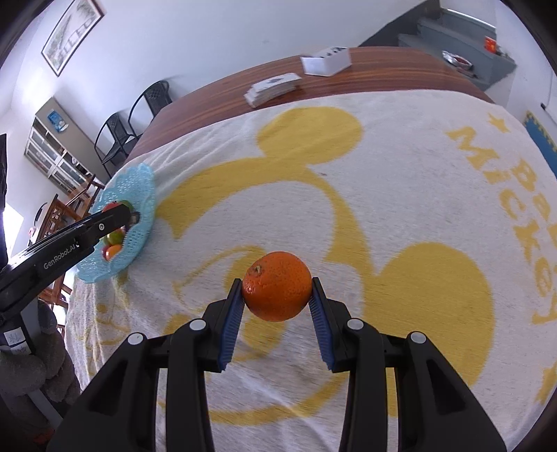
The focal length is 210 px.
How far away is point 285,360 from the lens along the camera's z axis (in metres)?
0.15

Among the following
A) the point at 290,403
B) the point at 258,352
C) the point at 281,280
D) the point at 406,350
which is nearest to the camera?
the point at 406,350

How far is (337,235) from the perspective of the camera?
191mm

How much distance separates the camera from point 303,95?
1.137 ft

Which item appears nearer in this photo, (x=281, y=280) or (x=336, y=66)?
(x=281, y=280)

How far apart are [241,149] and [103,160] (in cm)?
280.8

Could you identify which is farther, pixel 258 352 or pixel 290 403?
pixel 258 352

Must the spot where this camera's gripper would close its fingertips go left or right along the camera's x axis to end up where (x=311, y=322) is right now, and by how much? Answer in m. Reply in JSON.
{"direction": "right", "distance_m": 0.027}

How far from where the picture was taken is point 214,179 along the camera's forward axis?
28.7 centimetres

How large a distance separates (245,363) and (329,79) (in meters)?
0.49

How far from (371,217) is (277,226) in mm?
93

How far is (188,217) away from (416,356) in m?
0.28

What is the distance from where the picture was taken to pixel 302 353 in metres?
0.15

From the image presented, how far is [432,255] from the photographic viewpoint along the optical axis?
151 mm

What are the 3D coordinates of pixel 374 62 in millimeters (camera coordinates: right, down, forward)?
(243, -414, 369)

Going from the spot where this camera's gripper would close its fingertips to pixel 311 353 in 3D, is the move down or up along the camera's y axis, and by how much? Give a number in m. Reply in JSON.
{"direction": "down", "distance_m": 0.061}

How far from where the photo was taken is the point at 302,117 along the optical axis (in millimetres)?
299

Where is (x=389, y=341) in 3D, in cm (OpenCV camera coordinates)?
(4.6, 4.5, 6.9)

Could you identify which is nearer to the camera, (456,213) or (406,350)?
(406,350)

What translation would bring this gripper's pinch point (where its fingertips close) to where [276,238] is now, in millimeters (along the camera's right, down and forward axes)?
(-1, -27, 80)

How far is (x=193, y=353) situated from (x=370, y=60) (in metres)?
0.63

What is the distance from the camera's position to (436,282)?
0.456ft

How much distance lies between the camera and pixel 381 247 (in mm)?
172

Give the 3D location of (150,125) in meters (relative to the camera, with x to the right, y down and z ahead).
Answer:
(-0.437, -0.359, 0.587)

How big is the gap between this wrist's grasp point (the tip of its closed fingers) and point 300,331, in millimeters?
57

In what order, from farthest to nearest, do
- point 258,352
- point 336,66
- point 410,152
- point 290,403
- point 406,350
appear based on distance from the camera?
point 336,66 > point 410,152 > point 258,352 > point 290,403 > point 406,350

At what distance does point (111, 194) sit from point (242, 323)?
0.36 meters
